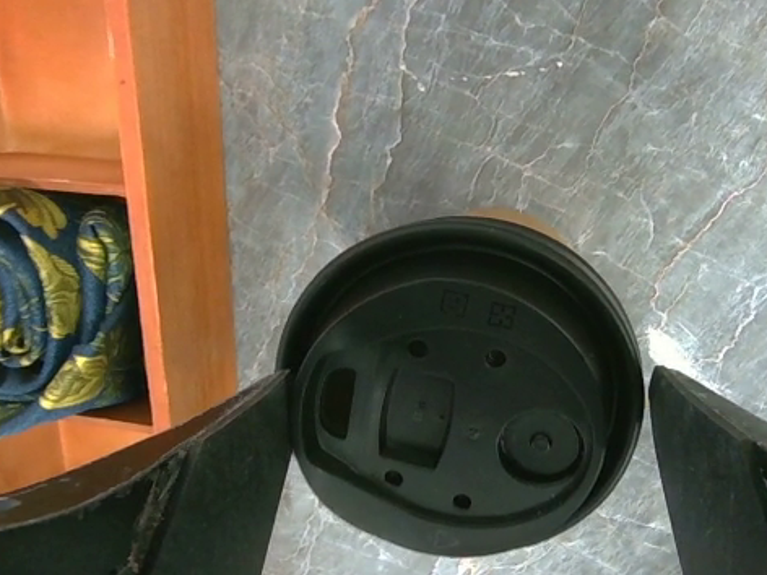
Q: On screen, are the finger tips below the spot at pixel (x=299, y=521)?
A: no
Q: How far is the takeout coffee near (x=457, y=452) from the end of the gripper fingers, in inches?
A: 0.7 in
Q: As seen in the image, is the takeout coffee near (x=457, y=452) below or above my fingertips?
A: below
